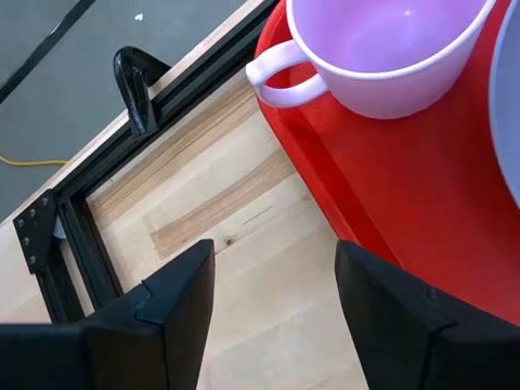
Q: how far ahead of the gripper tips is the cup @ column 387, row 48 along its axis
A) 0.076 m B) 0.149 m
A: B
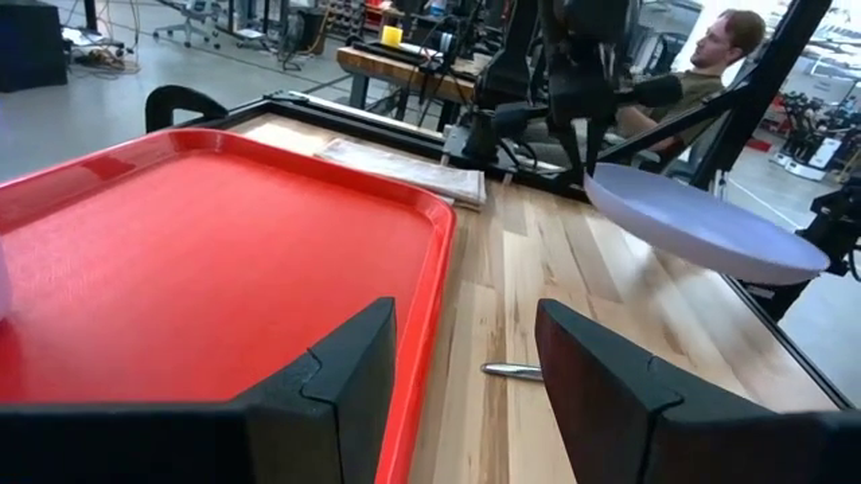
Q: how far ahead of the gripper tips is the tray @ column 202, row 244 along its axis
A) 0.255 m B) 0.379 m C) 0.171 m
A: A
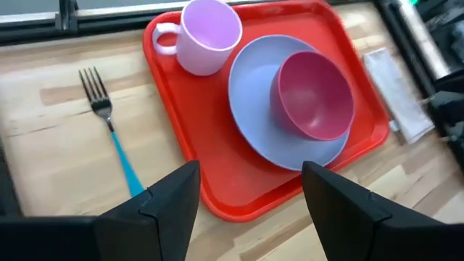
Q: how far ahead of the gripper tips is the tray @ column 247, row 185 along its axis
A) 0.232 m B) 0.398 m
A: A
